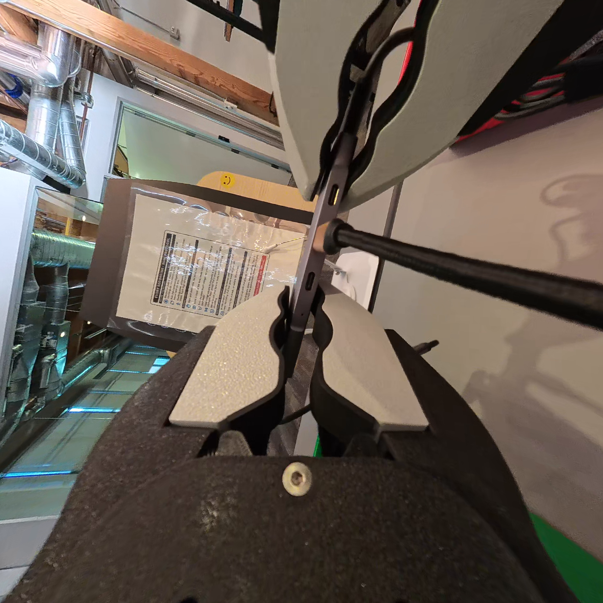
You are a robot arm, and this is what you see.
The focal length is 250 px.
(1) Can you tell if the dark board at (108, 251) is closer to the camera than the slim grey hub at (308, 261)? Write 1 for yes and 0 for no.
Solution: 0
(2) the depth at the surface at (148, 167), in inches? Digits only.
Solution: 147.0
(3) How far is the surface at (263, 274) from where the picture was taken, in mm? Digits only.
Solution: 434
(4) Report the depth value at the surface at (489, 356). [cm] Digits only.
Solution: 27.5
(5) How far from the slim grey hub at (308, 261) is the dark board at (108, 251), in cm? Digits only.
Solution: 53.1
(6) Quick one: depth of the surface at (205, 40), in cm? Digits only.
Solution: 396.3
